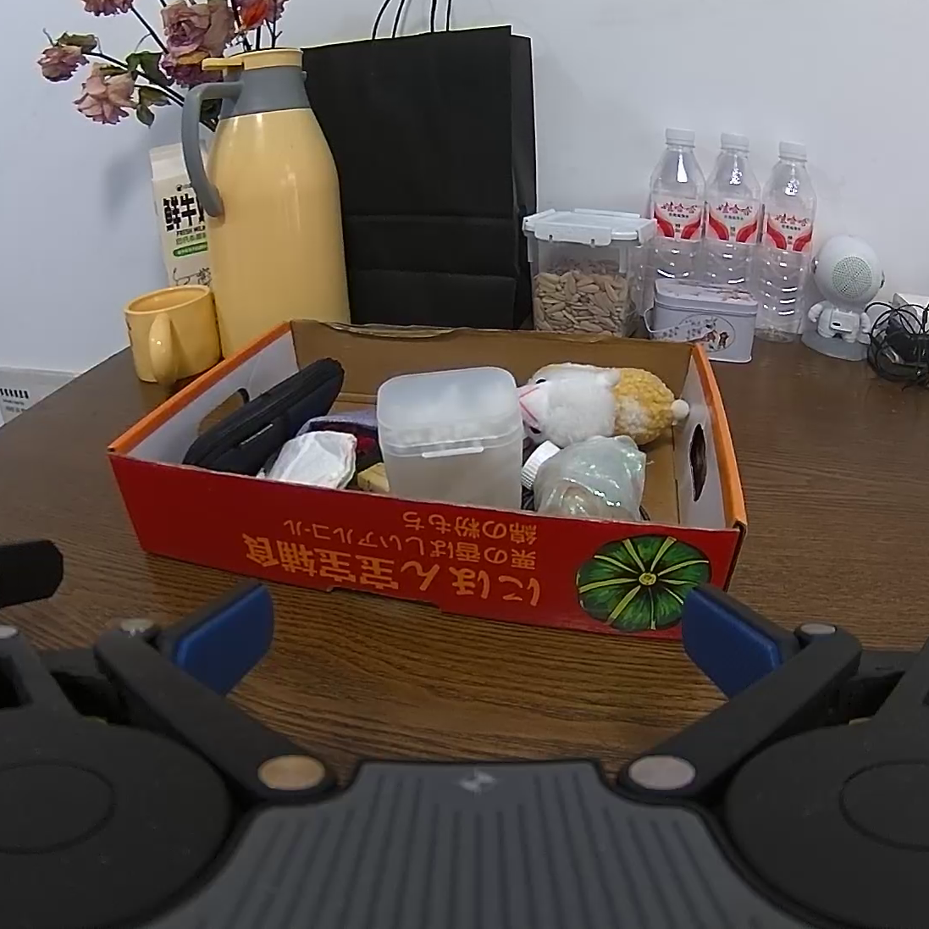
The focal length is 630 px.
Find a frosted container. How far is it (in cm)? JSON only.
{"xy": [452, 434], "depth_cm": 27.5}
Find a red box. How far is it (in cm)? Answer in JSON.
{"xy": [522, 567], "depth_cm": 27.2}
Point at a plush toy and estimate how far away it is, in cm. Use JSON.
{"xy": [570, 403], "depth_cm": 34.2}
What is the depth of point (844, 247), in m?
0.576
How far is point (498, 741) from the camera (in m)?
0.235
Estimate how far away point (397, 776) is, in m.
0.055
